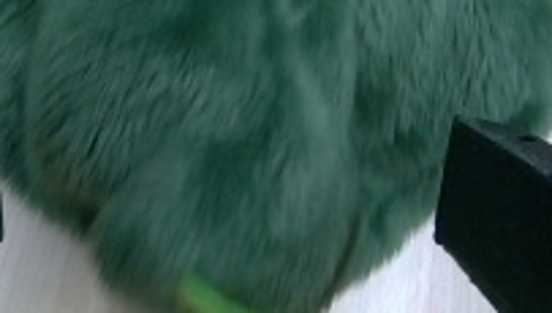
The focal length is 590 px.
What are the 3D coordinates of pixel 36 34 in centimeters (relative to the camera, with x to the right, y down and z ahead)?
(-4.9, -2.5, 11.3)

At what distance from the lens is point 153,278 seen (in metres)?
0.11

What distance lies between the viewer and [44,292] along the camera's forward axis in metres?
0.15

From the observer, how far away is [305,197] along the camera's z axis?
113mm

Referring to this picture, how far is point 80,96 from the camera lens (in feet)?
0.35

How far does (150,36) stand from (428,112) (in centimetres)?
5.6

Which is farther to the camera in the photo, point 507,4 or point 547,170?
point 507,4

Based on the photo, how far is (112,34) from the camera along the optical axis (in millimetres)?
109

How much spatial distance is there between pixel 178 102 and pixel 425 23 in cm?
5.5

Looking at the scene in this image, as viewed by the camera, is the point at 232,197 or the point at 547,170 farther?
the point at 232,197

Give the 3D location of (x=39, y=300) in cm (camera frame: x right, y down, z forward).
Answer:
(-6.1, 3.7, 14.6)

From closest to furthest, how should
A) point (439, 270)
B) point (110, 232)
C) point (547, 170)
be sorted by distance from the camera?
point (547, 170) → point (110, 232) → point (439, 270)

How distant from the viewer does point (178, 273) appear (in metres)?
0.11

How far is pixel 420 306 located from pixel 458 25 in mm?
76

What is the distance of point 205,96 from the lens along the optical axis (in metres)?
0.11

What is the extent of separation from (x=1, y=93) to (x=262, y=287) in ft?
0.21

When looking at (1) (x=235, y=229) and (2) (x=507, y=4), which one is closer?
(1) (x=235, y=229)

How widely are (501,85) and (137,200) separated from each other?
72 millimetres

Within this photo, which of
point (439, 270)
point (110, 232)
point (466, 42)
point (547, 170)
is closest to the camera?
point (547, 170)

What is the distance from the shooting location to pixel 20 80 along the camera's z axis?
4.56 inches

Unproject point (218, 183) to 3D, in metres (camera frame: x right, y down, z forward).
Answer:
(-0.011, 0.005, 0.109)

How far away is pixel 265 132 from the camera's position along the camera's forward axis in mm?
111
